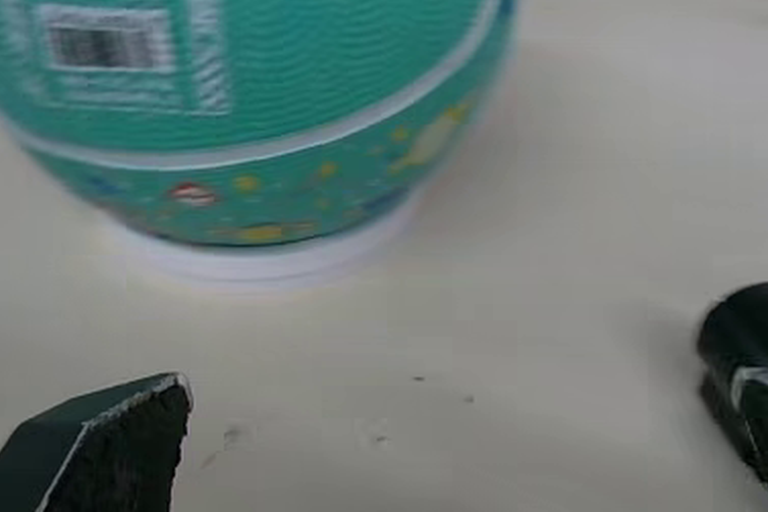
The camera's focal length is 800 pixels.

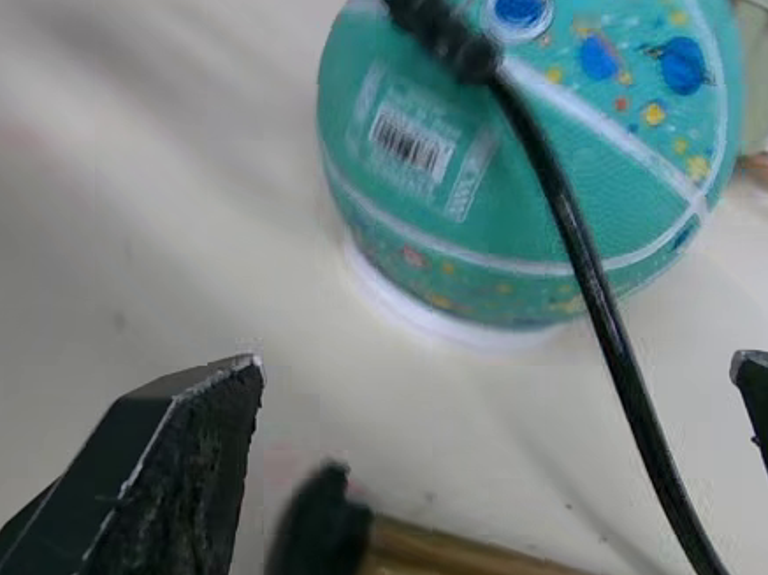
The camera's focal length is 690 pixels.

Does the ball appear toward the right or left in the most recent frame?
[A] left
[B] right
B
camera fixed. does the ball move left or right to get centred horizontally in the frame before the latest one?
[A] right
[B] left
A
